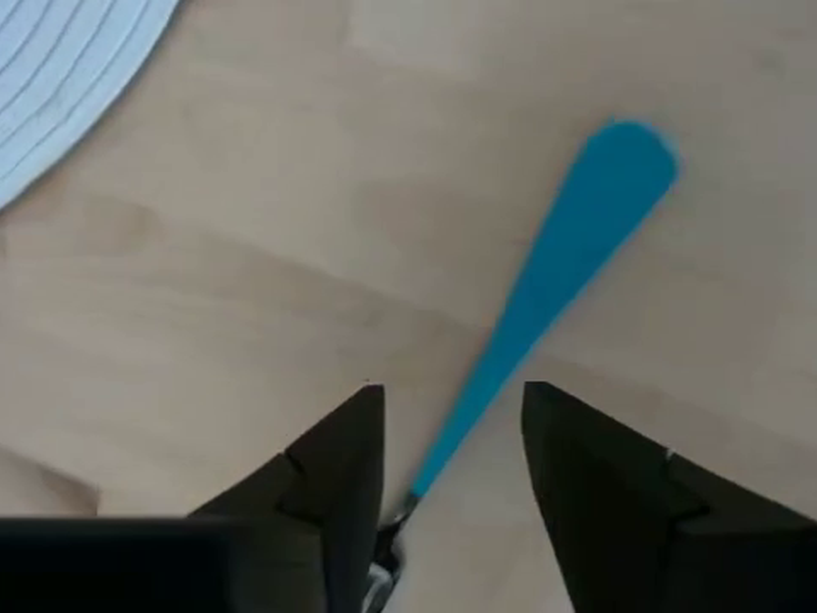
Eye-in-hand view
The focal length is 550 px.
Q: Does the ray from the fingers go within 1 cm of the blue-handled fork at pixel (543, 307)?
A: No
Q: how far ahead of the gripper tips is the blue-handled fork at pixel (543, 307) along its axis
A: Roughly 1.9 cm.
